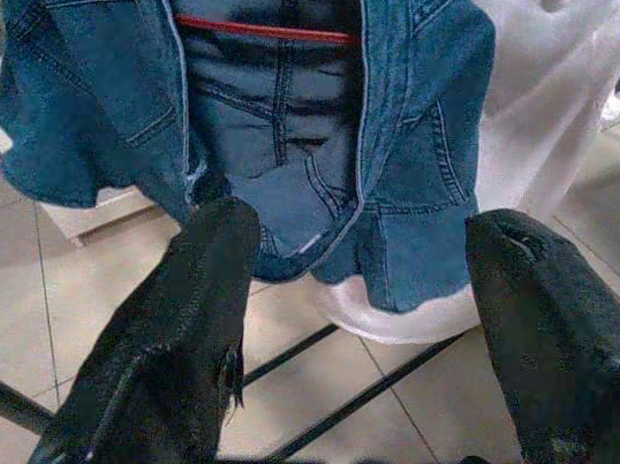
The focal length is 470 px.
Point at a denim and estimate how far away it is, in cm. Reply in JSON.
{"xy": [277, 135], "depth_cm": 33.0}
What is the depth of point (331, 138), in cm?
31.8
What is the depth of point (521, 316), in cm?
7.6
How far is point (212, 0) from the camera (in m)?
0.274
